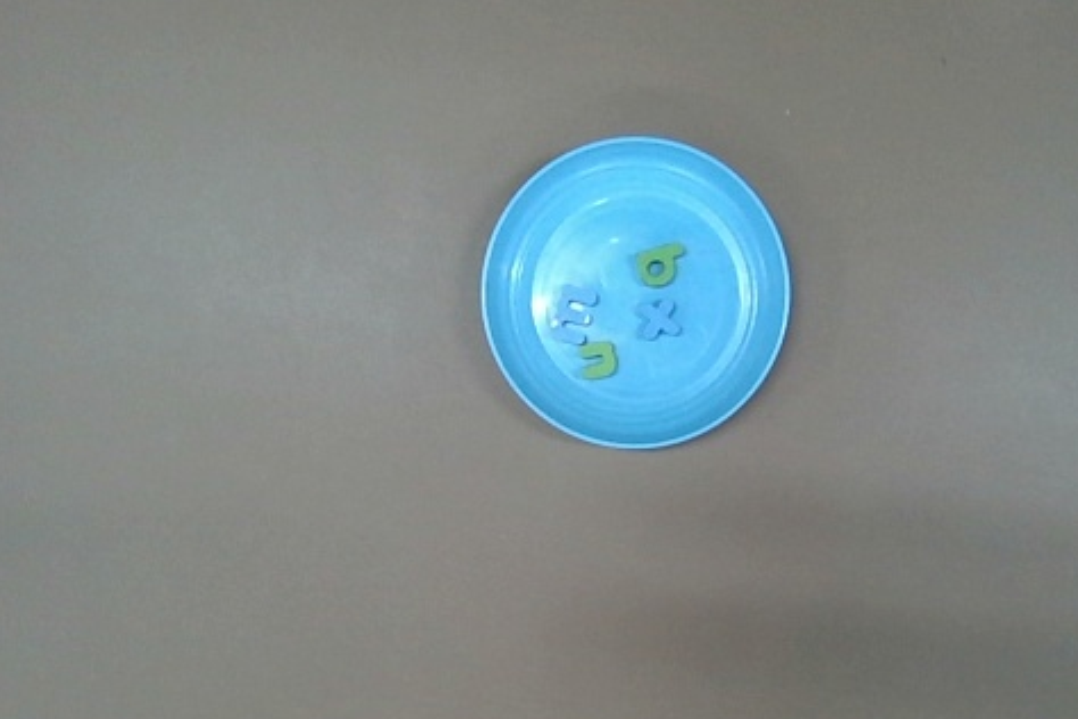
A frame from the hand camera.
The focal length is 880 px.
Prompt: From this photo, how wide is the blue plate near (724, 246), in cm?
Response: Roughly 20.1 cm

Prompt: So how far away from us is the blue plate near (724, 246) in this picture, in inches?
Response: Roughly 22.9 in

